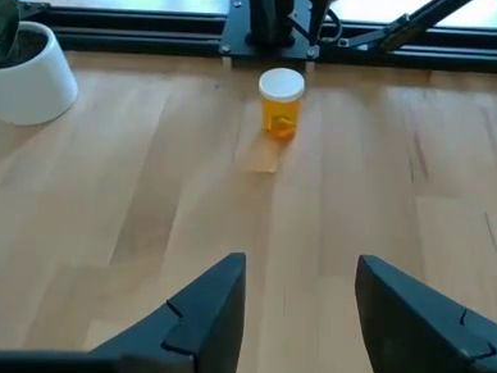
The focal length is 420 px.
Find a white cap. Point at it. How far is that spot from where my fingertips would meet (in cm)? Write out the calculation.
Where the fingertips would meet: pixel (303, 275), depth ~ 11.0 cm
White cap: pixel (282, 81), depth ~ 42.3 cm
Ahead = object depth - fingertip depth = 42.3 - 11.0 = 31.3 cm
Right of the fingertips ~ 0.8 cm
Down from the fingertips ~ -14.3 cm
Distance = sqrt(ahead**2 + right**2 + down**2) = sqrt(31.3**2 + 0.8**2 + (-14.3)**2) = 34.4 cm
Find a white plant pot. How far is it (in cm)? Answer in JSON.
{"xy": [28, 90], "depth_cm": 45.2}
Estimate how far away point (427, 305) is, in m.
0.07
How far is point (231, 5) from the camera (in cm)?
58.9
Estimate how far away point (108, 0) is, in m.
0.61
